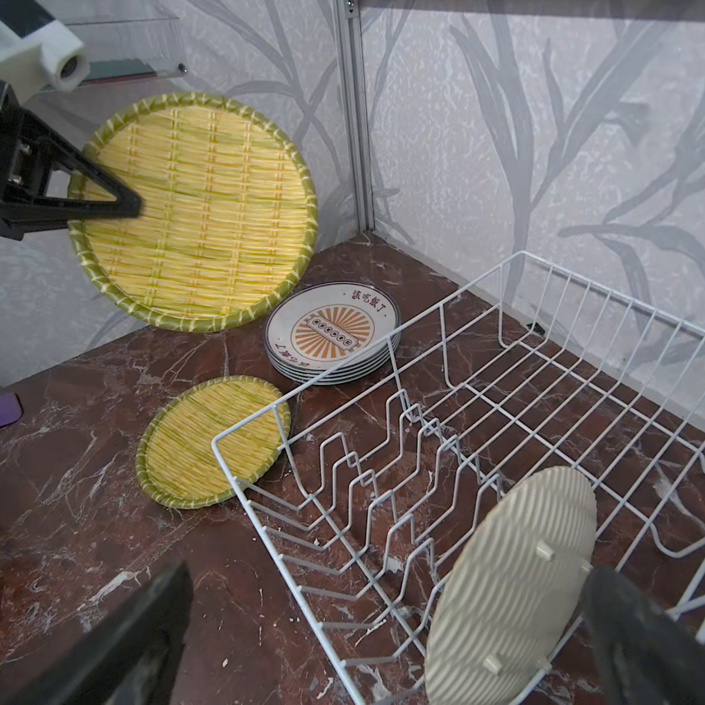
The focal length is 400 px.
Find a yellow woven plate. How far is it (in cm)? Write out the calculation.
Position in the image: (194, 265)
Opposite edges: (174, 329), (217, 96)
Size in the image = √((217 − 174)² + (329 − 96)²) = 237 px
Actual size ≈ 17.6 cm
Distance = focal length × actual size ÷ size in the image = 400 × 17.6 ÷ 237 = 29.7 cm
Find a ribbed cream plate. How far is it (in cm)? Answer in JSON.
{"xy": [511, 593], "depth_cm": 23.8}
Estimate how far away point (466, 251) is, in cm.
71.0
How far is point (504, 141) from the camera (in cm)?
56.1
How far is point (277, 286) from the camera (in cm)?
30.7
